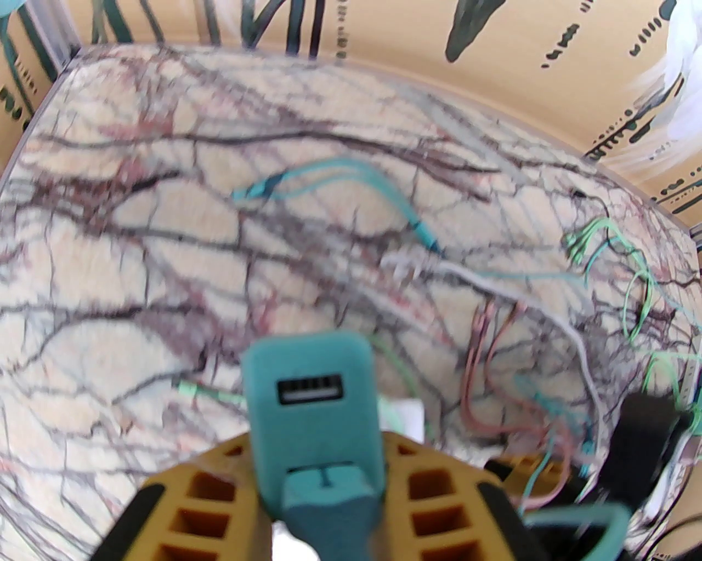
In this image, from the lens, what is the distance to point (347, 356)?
0.067 metres

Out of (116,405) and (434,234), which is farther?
(434,234)

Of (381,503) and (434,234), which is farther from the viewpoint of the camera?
(434,234)

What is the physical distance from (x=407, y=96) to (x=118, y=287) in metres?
0.343

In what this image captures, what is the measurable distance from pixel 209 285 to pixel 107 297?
0.091 meters

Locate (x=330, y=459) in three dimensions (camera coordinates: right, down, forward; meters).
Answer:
(0.002, 0.036, 0.064)

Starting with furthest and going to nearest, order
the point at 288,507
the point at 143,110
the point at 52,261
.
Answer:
the point at 143,110, the point at 52,261, the point at 288,507

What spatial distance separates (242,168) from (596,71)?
413mm

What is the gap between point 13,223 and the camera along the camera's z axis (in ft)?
0.881

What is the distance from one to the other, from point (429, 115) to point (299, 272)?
0.223m

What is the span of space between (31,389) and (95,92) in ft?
1.063

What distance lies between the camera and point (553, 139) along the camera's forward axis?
1.269ft

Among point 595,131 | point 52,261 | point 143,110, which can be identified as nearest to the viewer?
point 52,261

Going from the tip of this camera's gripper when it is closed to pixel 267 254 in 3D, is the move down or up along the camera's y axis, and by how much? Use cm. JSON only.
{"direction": "up", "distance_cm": 5.8}

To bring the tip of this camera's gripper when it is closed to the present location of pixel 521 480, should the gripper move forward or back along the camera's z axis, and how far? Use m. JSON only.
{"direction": "forward", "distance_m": 0.082}

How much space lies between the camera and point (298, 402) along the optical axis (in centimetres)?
6.5

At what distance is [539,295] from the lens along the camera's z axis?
1.030 feet

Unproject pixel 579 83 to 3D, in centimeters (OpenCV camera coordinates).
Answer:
(30.5, -22.0, 29.7)

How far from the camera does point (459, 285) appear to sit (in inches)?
12.05

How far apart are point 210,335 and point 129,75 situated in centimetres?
31.0

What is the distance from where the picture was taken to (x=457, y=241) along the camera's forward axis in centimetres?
31.7

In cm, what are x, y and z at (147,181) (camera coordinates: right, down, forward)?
(-15.7, -8.1, 29.7)

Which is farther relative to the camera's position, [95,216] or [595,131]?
[595,131]

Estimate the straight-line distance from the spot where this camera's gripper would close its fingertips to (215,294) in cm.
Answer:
20.5

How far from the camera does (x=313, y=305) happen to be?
286mm

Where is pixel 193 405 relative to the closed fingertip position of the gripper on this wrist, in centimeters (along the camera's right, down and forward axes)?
(-9.2, 5.8, 16.2)

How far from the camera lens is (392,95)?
35.7 cm
